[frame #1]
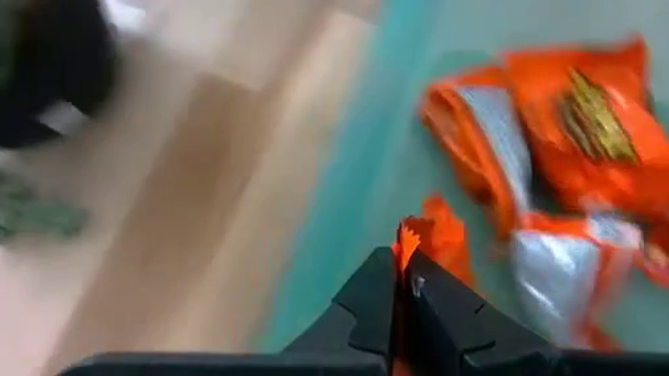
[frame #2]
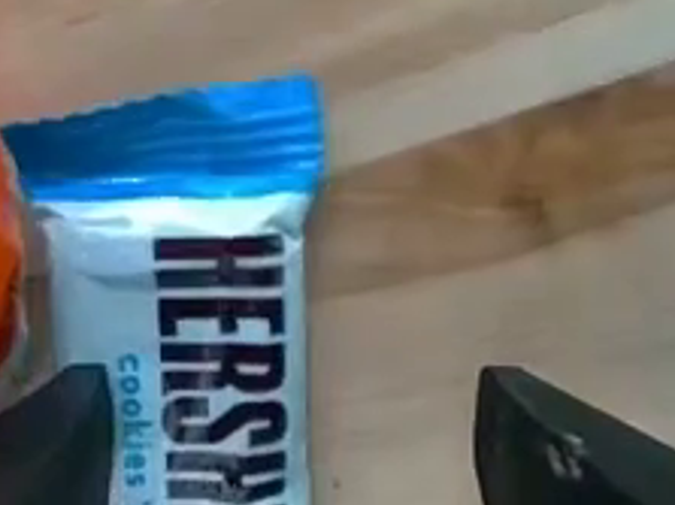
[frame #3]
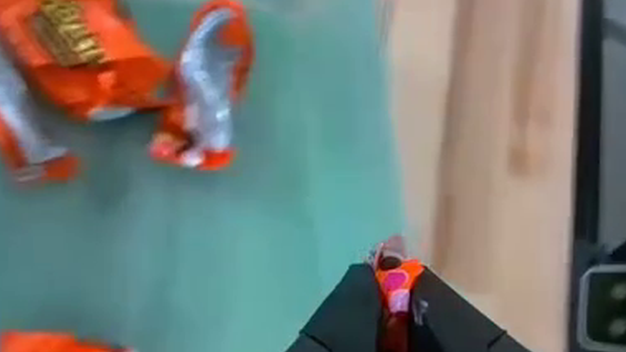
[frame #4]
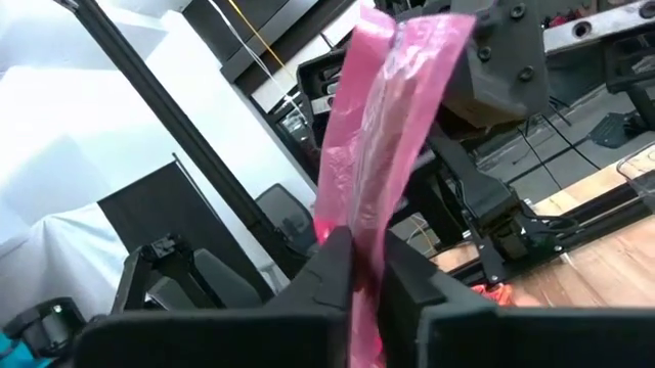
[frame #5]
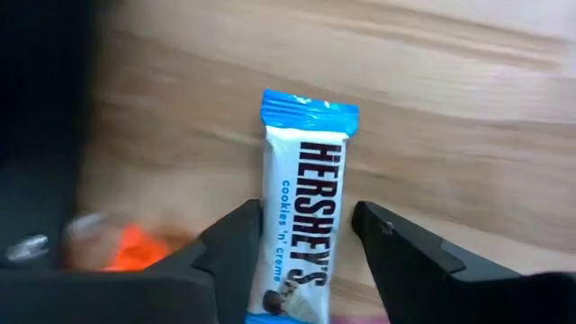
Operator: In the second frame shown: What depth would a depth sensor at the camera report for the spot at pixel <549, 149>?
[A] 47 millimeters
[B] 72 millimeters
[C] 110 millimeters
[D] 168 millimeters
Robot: C
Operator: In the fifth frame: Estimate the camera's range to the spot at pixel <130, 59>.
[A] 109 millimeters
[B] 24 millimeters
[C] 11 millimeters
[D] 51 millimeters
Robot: A
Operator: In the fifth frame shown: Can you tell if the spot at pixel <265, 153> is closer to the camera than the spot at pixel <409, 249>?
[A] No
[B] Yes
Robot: A
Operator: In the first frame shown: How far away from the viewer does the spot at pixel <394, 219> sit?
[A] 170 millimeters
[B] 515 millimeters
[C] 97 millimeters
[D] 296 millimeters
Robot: A
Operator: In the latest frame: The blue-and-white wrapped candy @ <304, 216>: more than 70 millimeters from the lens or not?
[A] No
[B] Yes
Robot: B
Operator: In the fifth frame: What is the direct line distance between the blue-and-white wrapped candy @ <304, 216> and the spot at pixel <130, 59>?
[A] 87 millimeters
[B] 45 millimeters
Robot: A
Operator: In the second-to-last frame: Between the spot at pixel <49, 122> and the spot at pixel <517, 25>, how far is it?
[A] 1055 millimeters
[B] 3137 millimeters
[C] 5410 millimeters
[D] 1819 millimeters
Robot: B
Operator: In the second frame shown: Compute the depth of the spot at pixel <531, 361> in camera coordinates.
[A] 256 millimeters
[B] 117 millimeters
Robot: B
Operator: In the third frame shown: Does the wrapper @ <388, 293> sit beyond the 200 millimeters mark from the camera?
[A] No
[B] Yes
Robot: A
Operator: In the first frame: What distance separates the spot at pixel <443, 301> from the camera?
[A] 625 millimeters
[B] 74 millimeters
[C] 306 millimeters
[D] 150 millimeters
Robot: B
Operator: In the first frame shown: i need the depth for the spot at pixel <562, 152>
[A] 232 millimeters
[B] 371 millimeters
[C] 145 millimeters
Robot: C
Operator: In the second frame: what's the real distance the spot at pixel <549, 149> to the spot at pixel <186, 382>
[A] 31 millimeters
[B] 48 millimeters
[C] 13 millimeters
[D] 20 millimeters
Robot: B
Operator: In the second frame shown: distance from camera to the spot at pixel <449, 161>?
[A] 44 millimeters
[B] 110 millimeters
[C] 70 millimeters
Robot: B
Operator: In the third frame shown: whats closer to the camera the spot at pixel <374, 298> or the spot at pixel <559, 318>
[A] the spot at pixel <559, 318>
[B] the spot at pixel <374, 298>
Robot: B
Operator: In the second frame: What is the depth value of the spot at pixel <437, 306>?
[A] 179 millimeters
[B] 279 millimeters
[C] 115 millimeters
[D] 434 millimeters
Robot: C
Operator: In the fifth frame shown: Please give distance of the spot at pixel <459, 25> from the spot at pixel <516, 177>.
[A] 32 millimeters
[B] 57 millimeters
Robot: B
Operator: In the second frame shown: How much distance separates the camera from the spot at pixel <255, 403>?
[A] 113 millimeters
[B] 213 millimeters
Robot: A
